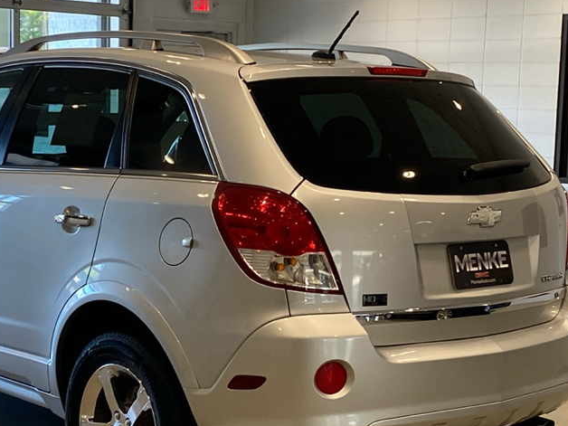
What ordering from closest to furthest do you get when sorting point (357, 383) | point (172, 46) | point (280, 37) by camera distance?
point (357, 383) < point (172, 46) < point (280, 37)

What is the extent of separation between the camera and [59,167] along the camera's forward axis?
13.0ft

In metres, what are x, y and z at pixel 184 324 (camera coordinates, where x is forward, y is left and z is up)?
(3.33, 0.29, -0.32)

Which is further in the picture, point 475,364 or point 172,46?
point 172,46

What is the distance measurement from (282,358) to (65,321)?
914 millimetres

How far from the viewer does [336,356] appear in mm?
3179

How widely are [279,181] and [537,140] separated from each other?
23.5 feet

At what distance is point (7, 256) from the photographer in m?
4.03

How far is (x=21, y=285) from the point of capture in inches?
156

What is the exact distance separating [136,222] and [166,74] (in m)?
0.52

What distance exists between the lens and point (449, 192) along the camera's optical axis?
138 inches

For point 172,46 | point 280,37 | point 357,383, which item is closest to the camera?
point 357,383

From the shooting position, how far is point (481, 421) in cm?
349

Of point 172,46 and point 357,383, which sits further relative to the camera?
point 172,46

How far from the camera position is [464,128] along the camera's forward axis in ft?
12.5

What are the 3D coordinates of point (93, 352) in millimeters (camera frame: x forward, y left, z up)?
(3639, 603, -441)

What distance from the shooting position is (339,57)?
4.23m

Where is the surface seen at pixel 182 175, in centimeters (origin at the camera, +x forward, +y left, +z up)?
(350, 31, 11)

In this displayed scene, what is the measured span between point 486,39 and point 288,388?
7.73 metres

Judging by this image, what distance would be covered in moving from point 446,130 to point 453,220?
0.39 m

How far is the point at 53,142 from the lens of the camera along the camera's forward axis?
408cm

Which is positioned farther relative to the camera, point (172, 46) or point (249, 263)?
point (172, 46)

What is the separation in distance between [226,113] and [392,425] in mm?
1036
